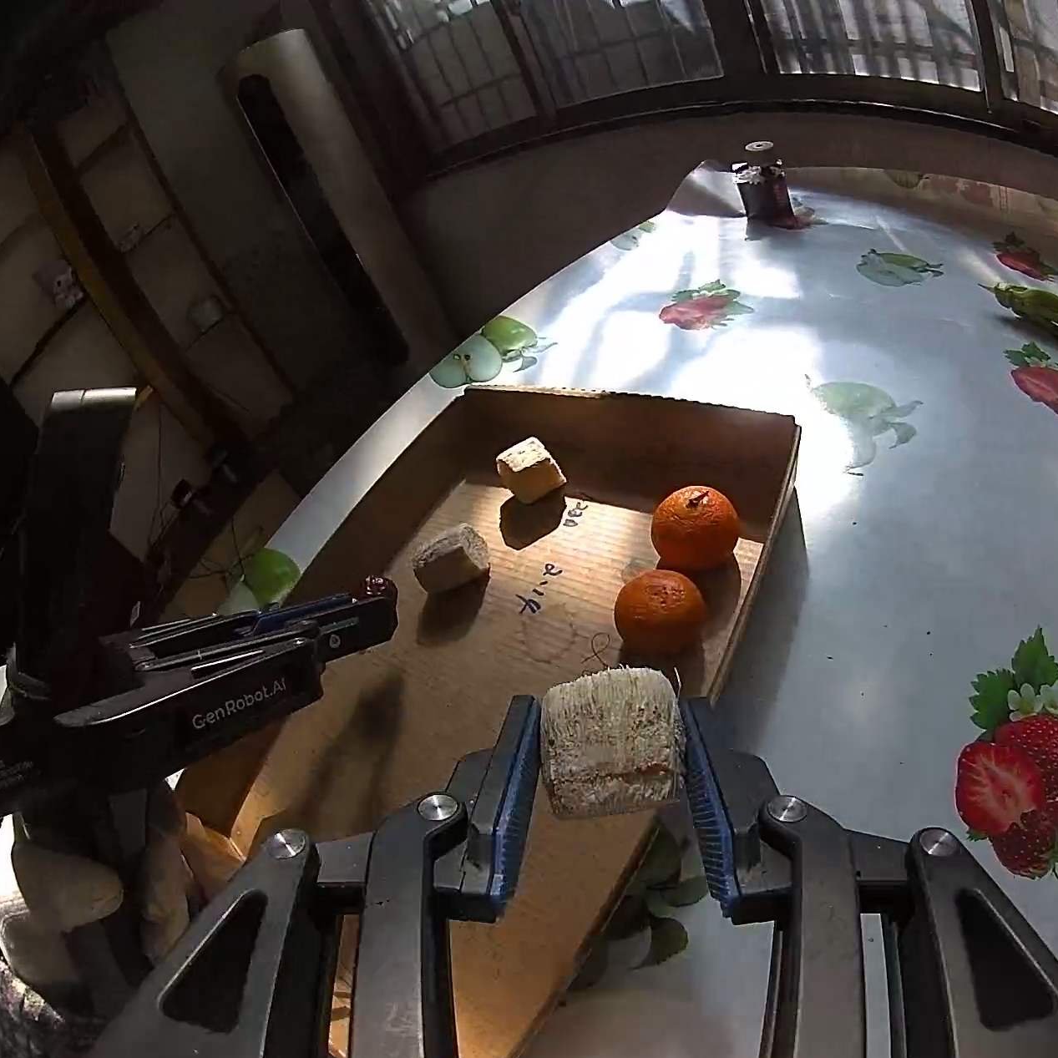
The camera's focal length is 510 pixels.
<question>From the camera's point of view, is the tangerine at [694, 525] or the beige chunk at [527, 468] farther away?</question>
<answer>The beige chunk.</answer>
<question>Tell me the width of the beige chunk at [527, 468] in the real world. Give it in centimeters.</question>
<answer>2.7 cm.</answer>
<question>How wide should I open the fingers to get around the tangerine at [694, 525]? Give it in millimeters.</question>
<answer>35 mm.</answer>
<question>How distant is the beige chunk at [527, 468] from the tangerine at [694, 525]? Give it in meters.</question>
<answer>0.093 m.</answer>
